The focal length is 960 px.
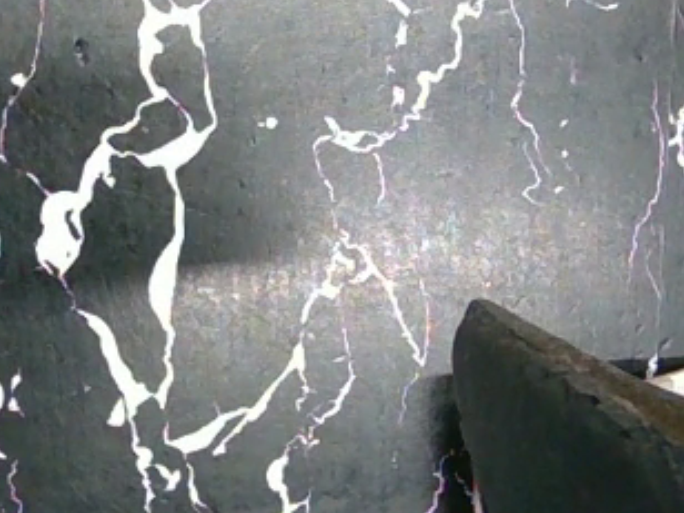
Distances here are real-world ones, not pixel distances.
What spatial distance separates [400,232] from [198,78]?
64mm

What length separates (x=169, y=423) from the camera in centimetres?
24.6

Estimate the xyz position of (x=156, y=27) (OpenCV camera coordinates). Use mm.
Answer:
(-44, -54, 222)

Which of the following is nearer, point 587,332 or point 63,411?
point 63,411

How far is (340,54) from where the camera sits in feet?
0.77

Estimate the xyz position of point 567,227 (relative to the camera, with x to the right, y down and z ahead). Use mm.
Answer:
(56, -8, 258)

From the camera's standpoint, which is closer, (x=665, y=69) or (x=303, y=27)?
(x=303, y=27)

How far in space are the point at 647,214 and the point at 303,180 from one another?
0.296 ft

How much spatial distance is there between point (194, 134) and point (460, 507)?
124 millimetres

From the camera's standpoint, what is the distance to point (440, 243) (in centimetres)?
25.1

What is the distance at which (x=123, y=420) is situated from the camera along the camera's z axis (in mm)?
243

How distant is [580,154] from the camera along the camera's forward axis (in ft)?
0.83

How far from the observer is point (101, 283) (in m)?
0.23

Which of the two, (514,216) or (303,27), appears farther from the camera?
(514,216)

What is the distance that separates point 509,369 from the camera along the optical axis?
0.13 meters

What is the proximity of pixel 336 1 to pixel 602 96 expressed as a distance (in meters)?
0.07

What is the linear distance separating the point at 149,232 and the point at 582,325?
0.12 m

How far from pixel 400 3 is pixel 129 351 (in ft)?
0.36

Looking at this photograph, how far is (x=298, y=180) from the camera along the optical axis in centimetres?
23.9

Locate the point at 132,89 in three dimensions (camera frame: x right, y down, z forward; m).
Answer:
(-0.050, -0.040, 0.224)

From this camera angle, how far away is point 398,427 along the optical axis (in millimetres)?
261
